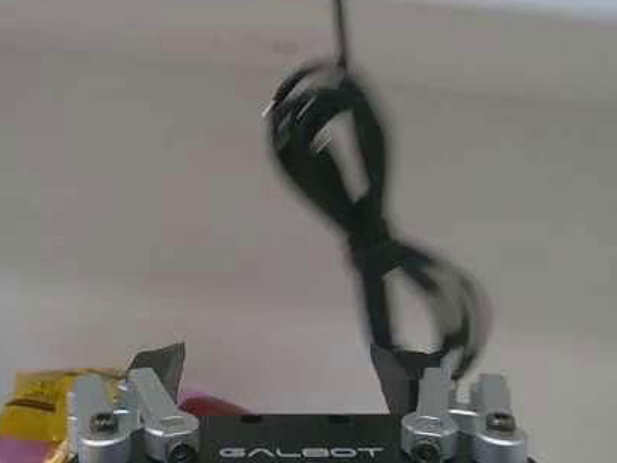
Prompt: Estimate depth: the point at (44, 5). Report lengths in m. A rough figure will do.
Response: 0.30 m.

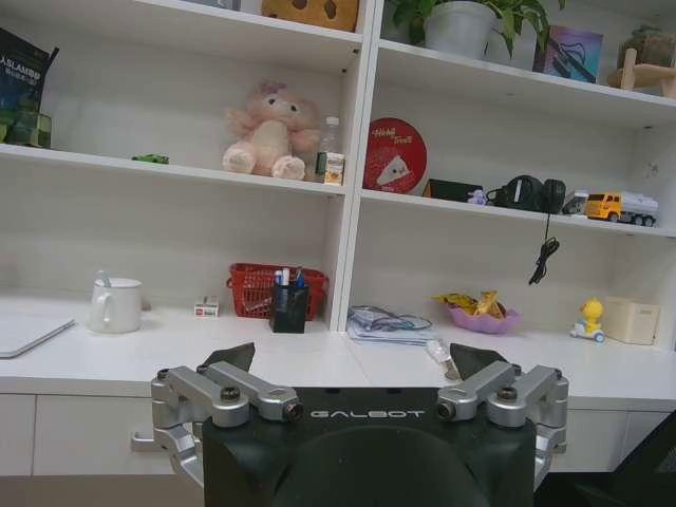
Prompt: Estimate depth: the point at (130, 212). Report lengths in m. A rough figure will do.
Response: 1.11 m.

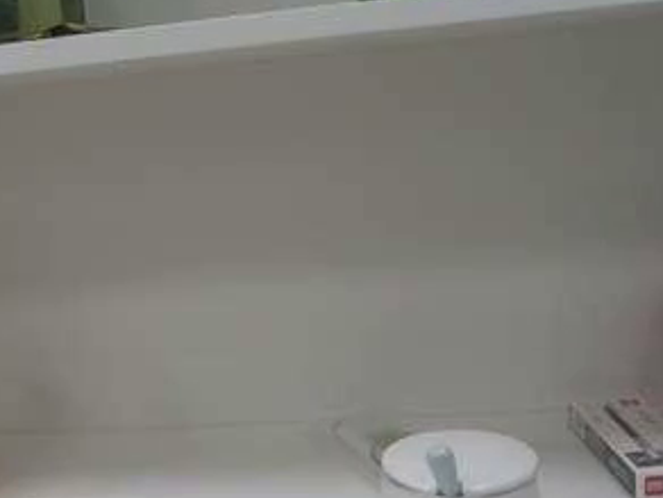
Prompt: Estimate depth: the point at (493, 369). Report lengths in m. A rough figure will do.
Response: 0.82 m.

